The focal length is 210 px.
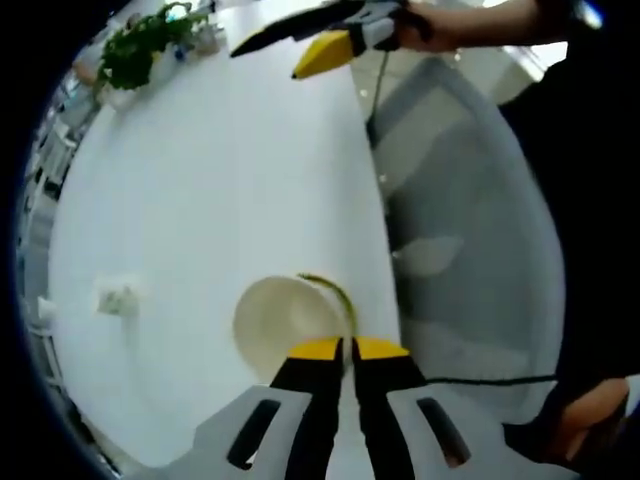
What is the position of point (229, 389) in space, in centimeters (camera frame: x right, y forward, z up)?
(-14.4, 19.6, -18.2)

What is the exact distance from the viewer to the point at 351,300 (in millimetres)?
240

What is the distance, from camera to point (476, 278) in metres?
0.193

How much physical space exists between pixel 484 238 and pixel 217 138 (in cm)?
40.3

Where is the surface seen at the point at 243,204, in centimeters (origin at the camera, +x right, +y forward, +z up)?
(-12.9, 25.2, 5.4)

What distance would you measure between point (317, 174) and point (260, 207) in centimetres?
8.6

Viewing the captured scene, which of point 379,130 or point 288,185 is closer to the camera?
point 288,185

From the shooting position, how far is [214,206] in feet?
0.811

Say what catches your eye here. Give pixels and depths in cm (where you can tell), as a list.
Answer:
- white tabletop (220,180): 25.6 cm
- paper cup (288,320)

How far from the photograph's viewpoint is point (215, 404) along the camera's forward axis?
0.612 ft

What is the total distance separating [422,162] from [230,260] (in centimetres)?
27.8

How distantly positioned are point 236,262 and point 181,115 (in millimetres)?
360

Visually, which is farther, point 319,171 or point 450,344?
point 319,171

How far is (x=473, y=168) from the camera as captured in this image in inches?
7.75

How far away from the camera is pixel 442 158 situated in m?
0.231

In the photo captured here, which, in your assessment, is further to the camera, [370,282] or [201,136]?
[201,136]

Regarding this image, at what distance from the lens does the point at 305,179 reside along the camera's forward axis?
268mm

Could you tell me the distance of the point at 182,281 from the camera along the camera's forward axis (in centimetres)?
22.0
